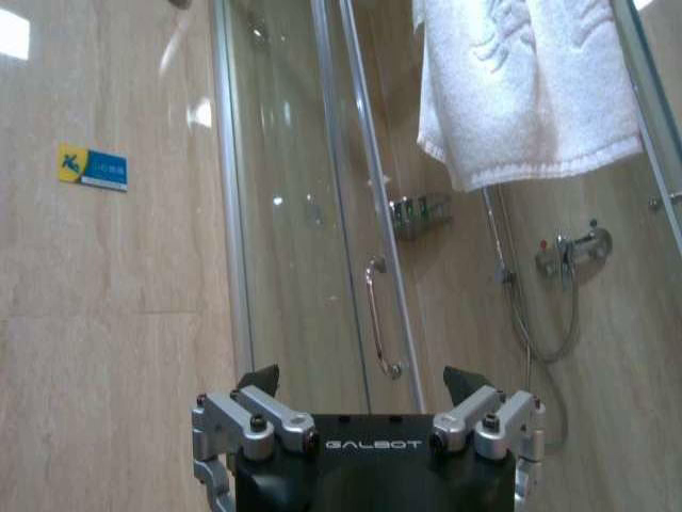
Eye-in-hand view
(1) Compute the depth of pixel (102,82) in camera coordinates.
A. 145.1 cm B. 79.8 cm
Solution: B
(2) Compute the depth of pixel (248,304) in camera coordinates.
A. 90.0 cm B. 45.9 cm
Solution: A
(3) Compute the depth of pixel (591,85) in camera coordinates.
A. 26.5 cm B. 44.7 cm
Solution: B
(4) Compute the depth of pixel (580,182) in camera coordinates.
A. 182.2 cm B. 107.4 cm
Solution: B
(5) Compute the depth of pixel (310,403) in camera coordinates.
A. 36.6 cm B. 71.2 cm
Solution: B
(6) Compute the depth of pixel (506,207) in camera coordinates.
A. 123.8 cm B. 217.9 cm
Solution: A
(7) Tell me the distance between pixel (53,287) and pixel (580,182).
A. 138.0 cm B. 44.7 cm C. 78.6 cm D. 25.4 cm
Solution: A
(8) From the camera, how far is pixel (53,287)?
A. 65.6 cm B. 34.9 cm C. 9.9 cm D. 18.6 cm
Solution: A
